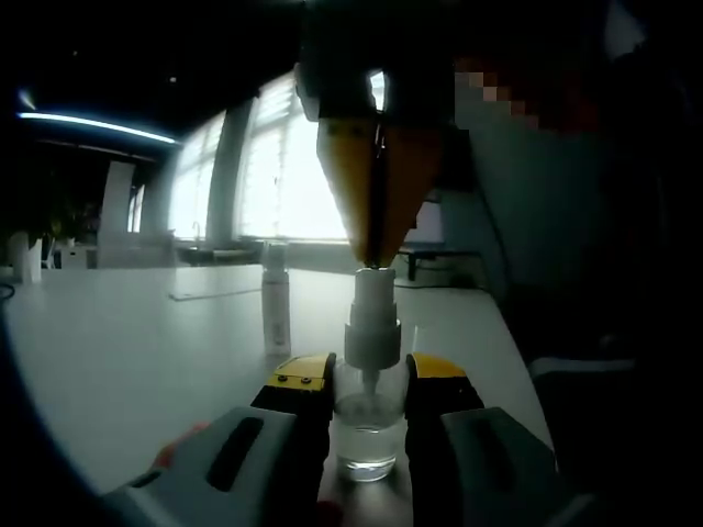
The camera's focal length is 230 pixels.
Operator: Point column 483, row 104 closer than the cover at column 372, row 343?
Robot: nope
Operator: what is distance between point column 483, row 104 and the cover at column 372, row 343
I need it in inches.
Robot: approximately 60.6 in
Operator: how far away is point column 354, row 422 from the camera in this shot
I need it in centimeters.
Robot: approximately 7.8 cm
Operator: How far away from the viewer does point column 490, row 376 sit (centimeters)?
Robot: approximately 17.2 cm
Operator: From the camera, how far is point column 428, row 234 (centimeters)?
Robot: approximately 112.9 cm
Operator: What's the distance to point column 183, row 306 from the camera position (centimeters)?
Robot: approximately 33.5 cm
